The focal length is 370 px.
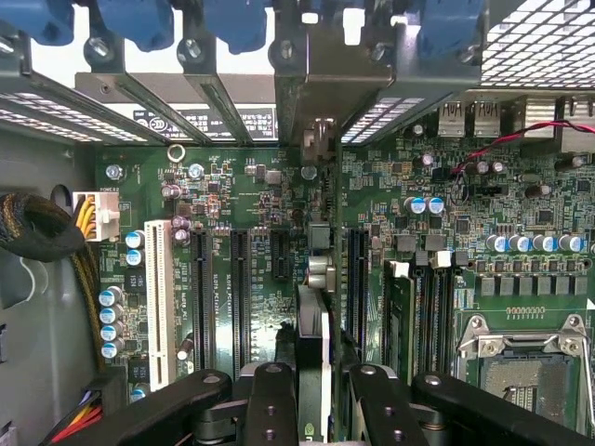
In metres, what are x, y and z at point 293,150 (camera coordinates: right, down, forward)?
(-0.002, -0.040, 0.190)

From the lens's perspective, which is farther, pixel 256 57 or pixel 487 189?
pixel 487 189

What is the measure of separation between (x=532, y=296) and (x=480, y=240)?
0.044 m

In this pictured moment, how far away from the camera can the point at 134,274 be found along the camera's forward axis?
0.188 metres

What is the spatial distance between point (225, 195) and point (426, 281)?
0.380 feet

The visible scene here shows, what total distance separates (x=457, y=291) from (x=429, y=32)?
15.9 centimetres

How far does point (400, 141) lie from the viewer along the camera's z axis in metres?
0.192

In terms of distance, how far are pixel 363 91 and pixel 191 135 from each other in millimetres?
97

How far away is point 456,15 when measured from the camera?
0.069 meters

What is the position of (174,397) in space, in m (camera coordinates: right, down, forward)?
(-0.030, 0.042, 0.089)

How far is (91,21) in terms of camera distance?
0.251 ft

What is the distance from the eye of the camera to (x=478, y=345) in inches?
7.74

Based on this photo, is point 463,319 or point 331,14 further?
point 463,319

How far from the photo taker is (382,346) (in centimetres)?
19.9

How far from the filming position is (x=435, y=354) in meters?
0.200

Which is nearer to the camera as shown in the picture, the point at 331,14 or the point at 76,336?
the point at 331,14

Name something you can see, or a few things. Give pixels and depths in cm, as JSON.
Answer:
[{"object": "memory sticks", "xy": [400, 311], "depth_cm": 18.6}, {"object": "gpu", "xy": [313, 321], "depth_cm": 13.5}, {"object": "motherboard", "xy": [465, 214], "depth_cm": 19.6}]

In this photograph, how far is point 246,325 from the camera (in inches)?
7.72
